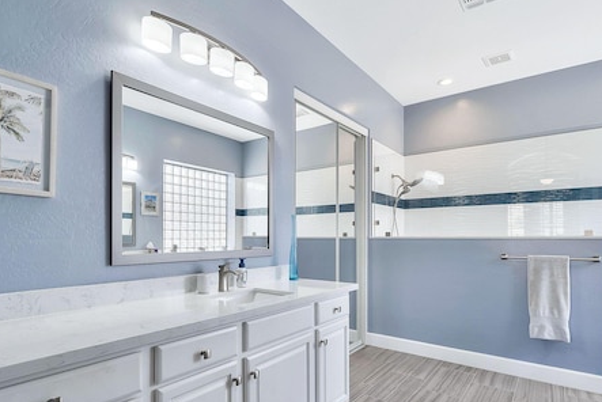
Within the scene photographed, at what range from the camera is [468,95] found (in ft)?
13.2

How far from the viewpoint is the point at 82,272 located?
4.32ft

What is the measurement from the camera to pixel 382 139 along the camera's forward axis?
154 inches

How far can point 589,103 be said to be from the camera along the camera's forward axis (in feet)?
11.4

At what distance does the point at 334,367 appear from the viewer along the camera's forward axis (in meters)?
2.04

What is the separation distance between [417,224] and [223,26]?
2973 millimetres

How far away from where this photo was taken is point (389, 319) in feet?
11.9

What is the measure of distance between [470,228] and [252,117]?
269 cm

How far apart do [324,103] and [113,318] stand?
7.57 ft

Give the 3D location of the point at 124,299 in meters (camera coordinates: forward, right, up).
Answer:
(1.44, -0.78, -0.43)

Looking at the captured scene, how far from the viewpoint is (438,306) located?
3.40 meters

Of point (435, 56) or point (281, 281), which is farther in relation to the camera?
point (435, 56)

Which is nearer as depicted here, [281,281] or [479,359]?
[281,281]

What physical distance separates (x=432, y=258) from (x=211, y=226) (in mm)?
2392

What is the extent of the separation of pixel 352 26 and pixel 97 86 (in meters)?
2.07

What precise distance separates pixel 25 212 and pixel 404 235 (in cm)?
369

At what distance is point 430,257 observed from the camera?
3502mm

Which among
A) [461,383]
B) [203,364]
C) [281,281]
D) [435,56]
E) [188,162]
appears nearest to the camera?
[203,364]

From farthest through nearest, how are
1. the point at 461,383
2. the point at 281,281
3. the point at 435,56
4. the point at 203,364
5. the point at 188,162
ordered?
the point at 435,56 > the point at 461,383 > the point at 281,281 > the point at 188,162 > the point at 203,364

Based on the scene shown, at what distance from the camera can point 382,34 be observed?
2997 millimetres

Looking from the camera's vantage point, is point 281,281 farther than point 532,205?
No

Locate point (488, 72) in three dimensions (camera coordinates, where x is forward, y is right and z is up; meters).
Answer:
(3.65, 1.76, 1.20)

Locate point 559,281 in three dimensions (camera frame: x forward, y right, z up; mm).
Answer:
(2903, 1995, -649)
